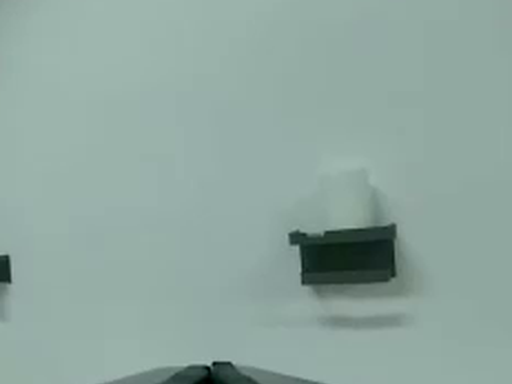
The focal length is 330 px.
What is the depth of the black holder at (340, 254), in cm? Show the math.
True size ≈ 16.0 cm
Edges: (301, 259), (392, 253)
Apparent size = √((392 − 301)² + (259 − 253)²) = 91 px
Depth = focal length × true size / apparent size = 330 × 16.0 / 91 = 58.0 cm
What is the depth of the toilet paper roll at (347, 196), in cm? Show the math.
True size ≈ 8.9 cm
Edges: (345, 169), (350, 227)
Apparent size = √((350 − 345)² + (227 − 169)²) = 58 px
Depth = focal length × true size / apparent size = 330 × 8.9 / 58 = 50.6 cm
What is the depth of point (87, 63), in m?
0.882
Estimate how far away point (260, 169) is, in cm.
64.1
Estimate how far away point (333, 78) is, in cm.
58.7
